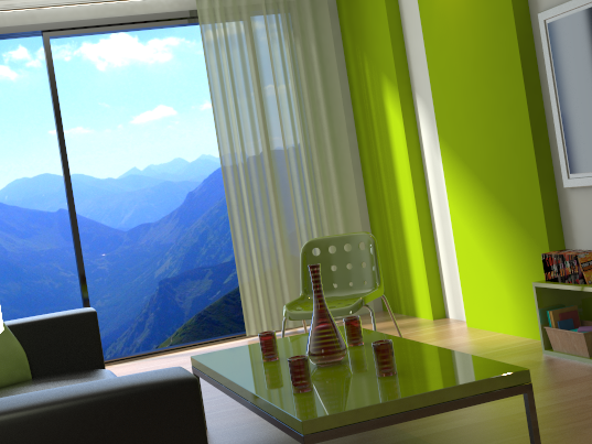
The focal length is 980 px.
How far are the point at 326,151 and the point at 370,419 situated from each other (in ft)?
14.7

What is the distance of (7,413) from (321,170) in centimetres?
517

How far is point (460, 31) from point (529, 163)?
3.28 ft

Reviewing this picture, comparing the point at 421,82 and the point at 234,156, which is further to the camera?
the point at 234,156

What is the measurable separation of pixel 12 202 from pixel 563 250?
30.3 feet

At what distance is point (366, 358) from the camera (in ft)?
12.7

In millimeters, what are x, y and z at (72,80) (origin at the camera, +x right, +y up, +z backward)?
(-2998, 1892, -13034)

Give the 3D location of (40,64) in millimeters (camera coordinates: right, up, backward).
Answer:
(-3399, 2096, -12920)

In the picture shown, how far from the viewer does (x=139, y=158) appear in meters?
13.2

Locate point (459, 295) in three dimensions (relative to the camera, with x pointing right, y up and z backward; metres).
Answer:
(1.10, -0.50, -6.61)

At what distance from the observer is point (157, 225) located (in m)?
13.3

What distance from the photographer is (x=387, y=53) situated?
684 centimetres

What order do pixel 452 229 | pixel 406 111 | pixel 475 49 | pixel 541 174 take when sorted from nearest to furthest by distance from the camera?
pixel 541 174
pixel 475 49
pixel 452 229
pixel 406 111

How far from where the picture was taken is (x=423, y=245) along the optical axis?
6.81 m

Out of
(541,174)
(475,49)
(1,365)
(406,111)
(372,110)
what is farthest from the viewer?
(372,110)

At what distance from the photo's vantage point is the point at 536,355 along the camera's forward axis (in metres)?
5.14

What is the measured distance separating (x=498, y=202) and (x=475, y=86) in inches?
27.4

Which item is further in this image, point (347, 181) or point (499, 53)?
point (347, 181)

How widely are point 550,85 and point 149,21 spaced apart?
3247 mm

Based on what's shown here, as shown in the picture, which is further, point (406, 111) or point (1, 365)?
point (406, 111)

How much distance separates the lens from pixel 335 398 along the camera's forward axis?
326cm

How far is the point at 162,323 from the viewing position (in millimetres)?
13300

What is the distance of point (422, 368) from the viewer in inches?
139
